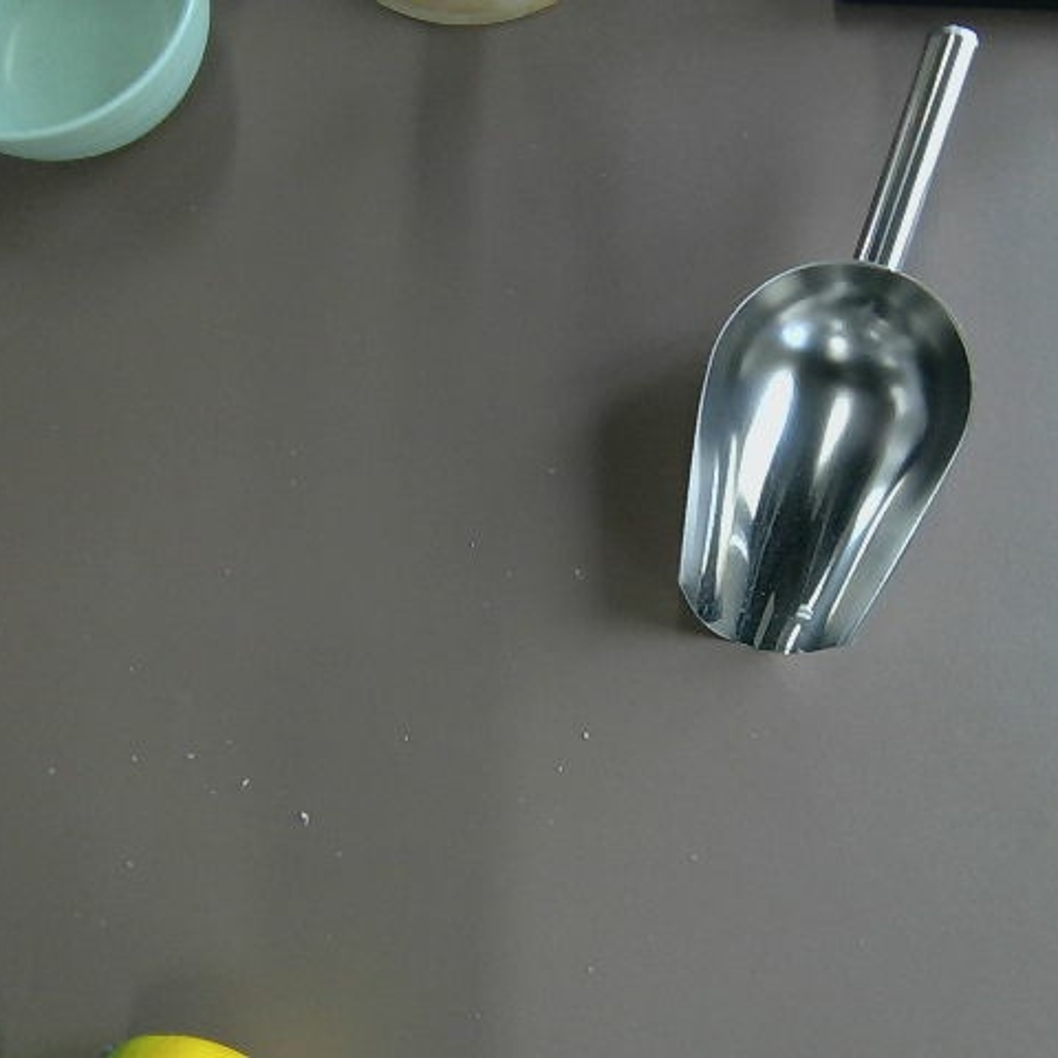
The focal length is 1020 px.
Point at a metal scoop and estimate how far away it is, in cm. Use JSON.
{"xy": [836, 395], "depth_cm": 39.1}
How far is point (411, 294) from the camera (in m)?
0.423
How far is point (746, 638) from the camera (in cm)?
39.4
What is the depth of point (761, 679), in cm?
39.8
